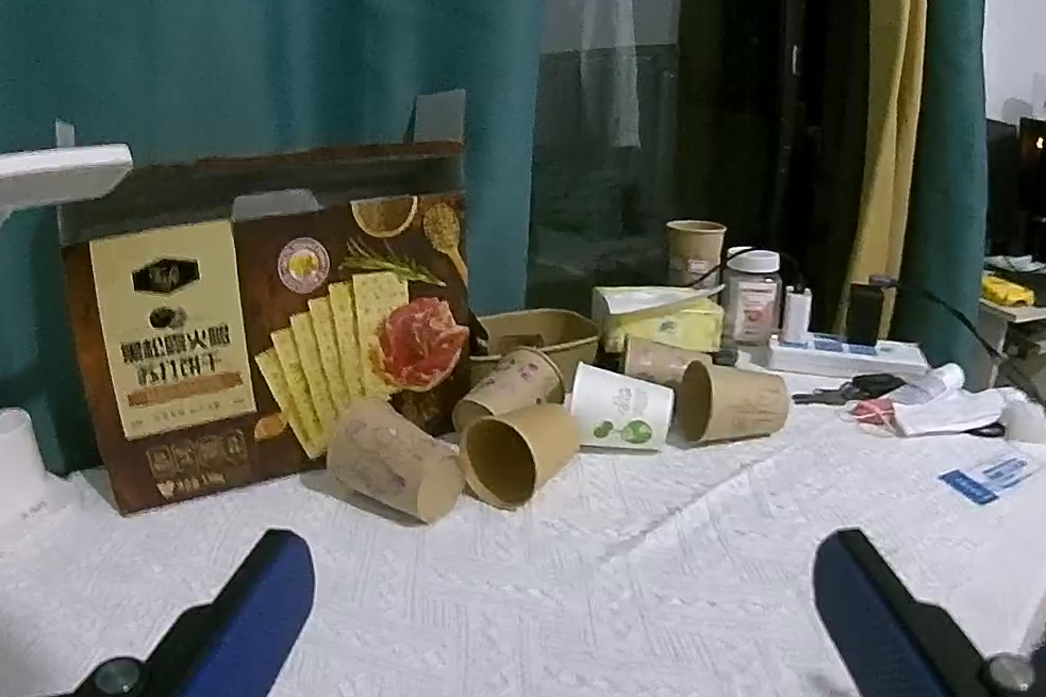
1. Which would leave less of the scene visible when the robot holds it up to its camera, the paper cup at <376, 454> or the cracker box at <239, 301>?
The cracker box
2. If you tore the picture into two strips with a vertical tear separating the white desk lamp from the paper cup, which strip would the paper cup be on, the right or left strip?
Right
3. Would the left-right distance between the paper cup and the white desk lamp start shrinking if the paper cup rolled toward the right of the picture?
No
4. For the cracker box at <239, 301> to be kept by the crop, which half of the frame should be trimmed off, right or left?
Right
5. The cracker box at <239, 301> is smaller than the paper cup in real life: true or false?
False
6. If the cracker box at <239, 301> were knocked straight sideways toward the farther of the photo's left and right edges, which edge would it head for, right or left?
Right
